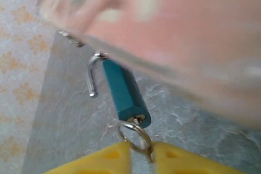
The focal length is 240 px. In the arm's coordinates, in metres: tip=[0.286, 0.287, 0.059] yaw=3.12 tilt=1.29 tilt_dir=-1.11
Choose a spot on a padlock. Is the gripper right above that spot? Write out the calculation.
Padlock: at (124, 91)
Spot straight below the gripper: (143, 153)
Offset right in the picture ≈ 0.002 m
Offset up in the picture ≈ 0.023 m
Picture right, in the arm's axes = (cos(yaw), sin(yaw)) = (cos(3.12), sin(3.12)) = (-1.000, 0.022)
Picture up, in the arm's axes = (-sin(yaw), cos(yaw)) = (-0.022, -1.000)
Move = offset right * picture right + offset up * picture up = 0.002 * (-1.000, 0.022) + 0.023 * (-0.022, -1.000) = (-0.003, -0.023) m
Goal = tip + move = (0.286, 0.287) + (-0.003, -0.023) = (0.283, 0.264) m
Distance to move = sqrt((-0.003)^2 + (-0.023)^2) = 0.023 m
Lined up (within 0.02 m)? 0.023 >= 0.02, so no
